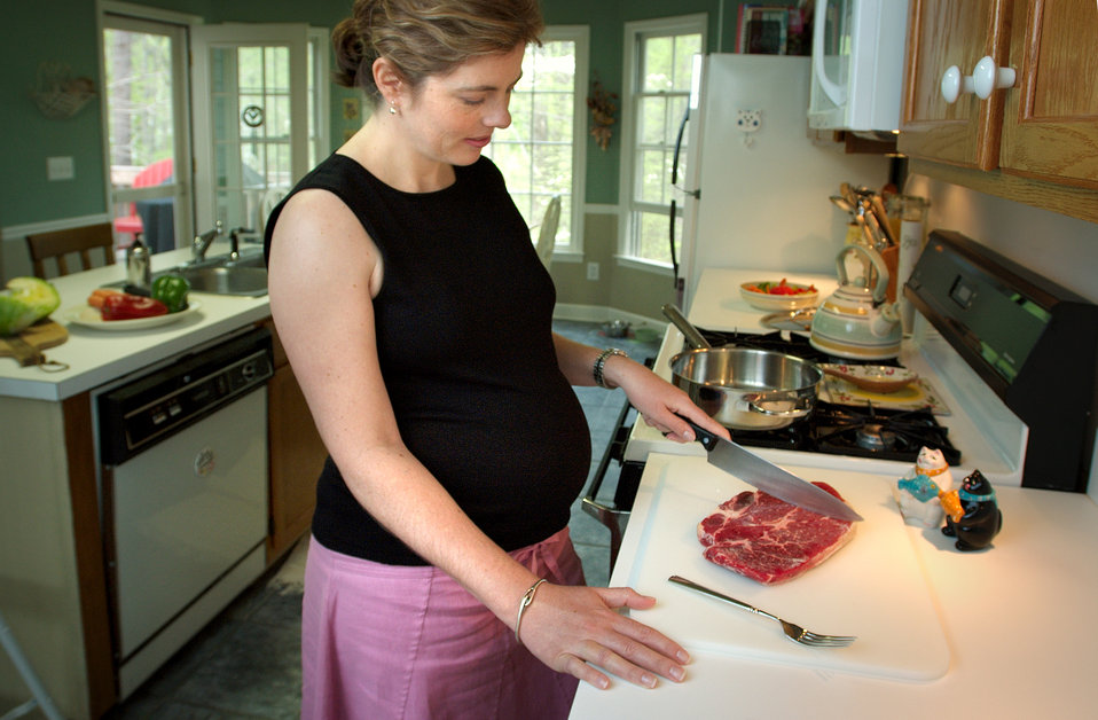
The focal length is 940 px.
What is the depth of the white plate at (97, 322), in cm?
231.1
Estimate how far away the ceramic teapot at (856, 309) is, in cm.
209.2
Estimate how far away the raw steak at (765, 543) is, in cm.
120.4
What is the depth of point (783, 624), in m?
0.99
